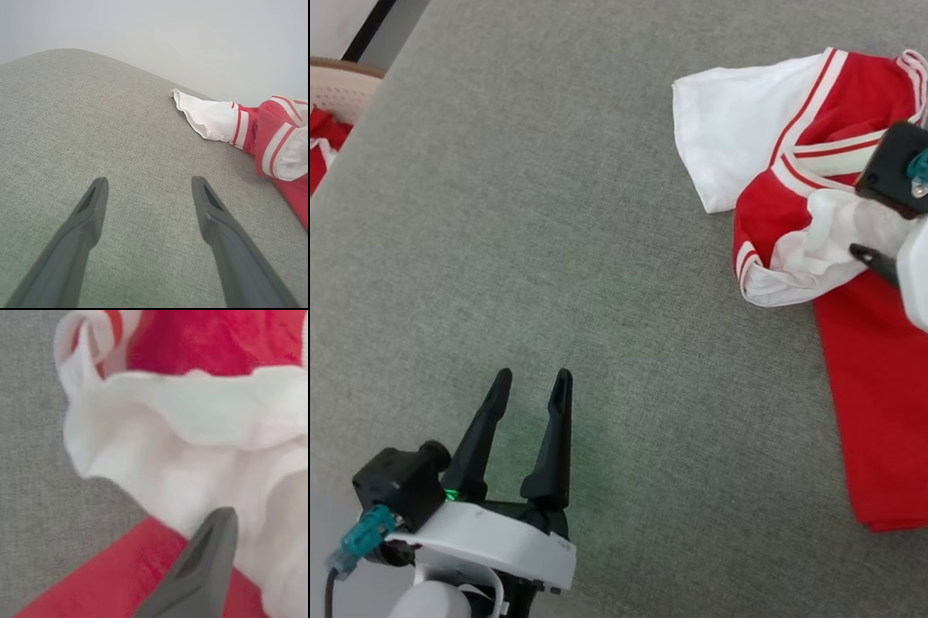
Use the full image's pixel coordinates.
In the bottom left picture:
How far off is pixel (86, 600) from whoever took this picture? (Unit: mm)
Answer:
179 mm
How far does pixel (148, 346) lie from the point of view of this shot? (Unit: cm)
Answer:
12.8 cm
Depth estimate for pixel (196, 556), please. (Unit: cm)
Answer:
9.1 cm
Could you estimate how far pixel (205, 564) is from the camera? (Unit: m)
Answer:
0.087 m
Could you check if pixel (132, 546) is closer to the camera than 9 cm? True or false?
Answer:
false
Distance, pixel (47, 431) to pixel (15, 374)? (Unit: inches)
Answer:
1.1 in
